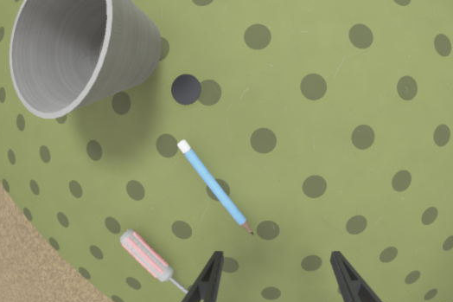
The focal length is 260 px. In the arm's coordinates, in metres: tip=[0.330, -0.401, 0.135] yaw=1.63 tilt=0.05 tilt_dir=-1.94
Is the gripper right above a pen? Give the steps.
Pen: at (213, 184)
Where the gripper would land: (276, 194)
Offset right in the picture ≈ -0.047 m
Offset up in the picture ≈ 0.008 m
Picture right, in the arm's axes = (cos(yaw), sin(yaw)) = (cos(1.63), sin(1.63)) = (-0.059, 0.998)
Picture up, in the arm's axes = (-sin(yaw), cos(yaw)) = (-0.998, -0.059)
Move = offset right × picture right + offset up × picture up = -0.047 × (-0.059, 0.998) + 0.008 × (-0.998, -0.059) = (-0.005, -0.047) m
Target = tip + move = (0.330, -0.401) + (-0.005, -0.047) = (0.325, -0.448) m
Distance to move = √((-0.005)² + (-0.047)²) = 0.047 m
Lined up (within 0.02 m)? 0.047 ≥ 0.02, so no
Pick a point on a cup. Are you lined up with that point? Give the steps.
Cup: at (73, 51)
Where the gripper would land: (276, 194)
Offset right in the picture ≈ -0.150 m
Offset up in the picture ≈ 0.112 m
Picture right, in the arm's axes = (cos(yaw), sin(yaw)) = (cos(1.63), sin(1.63)) = (-0.059, 0.998)
Picture up, in the arm's axes = (-sin(yaw), cos(yaw)) = (-0.998, -0.059)
Move = offset right × picture right + offset up × picture up = -0.150 × (-0.059, 0.998) + 0.112 × (-0.998, -0.059) = (-0.103, -0.156) m
Target = tip + move = (0.330, -0.401) + (-0.103, -0.156) = (0.227, -0.557) m
Distance to move = √((-0.103)² + (-0.156)²) = 0.187 m
Lined up (within 0.02 m)? 0.187 ≥ 0.02, so no
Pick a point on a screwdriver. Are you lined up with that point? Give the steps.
Screwdriver: at (148, 257)
Where the gripper would land: (276, 194)
Offset right in the picture ≈ -0.110 m
Offset up in the picture ≈ -0.063 m
Picture right, in the arm's axes = (cos(yaw), sin(yaw)) = (cos(1.63), sin(1.63)) = (-0.059, 0.998)
Picture up, in the arm's axes = (-sin(yaw), cos(yaw)) = (-0.998, -0.059)
Move = offset right × picture right + offset up × picture up = -0.110 × (-0.059, 0.998) + (-0.063) × (-0.998, -0.059) = (0.069, -0.106) m
Target = tip + move = (0.330, -0.401) + (0.069, -0.106) = (0.399, -0.507) m
Distance to move = √(0.069² + (-0.106)²) = 0.126 m
Lined up (within 0.02 m)? 0.126 ≥ 0.02, so no
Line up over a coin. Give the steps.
Coin: at (186, 89)
Where the gripper would land: (276, 194)
Offset right in the picture ≈ -0.068 m
Offset up in the picture ≈ 0.077 m
Picture right, in the arm's axes = (cos(yaw), sin(yaw)) = (cos(1.63), sin(1.63)) = (-0.059, 0.998)
Picture up, in the arm's axes = (-sin(yaw), cos(yaw)) = (-0.998, -0.059)
Move = offset right × picture right + offset up × picture up = -0.068 × (-0.059, 0.998) + 0.077 × (-0.998, -0.059) = (-0.073, -0.072) m
Target = tip + move = (0.330, -0.401) + (-0.073, -0.072) = (0.257, -0.473) m
Distance to move = √((-0.073)² + (-0.072)²) = 0.103 m
Already lined up (within 0.02 m)? 0.103 ≥ 0.02, so no
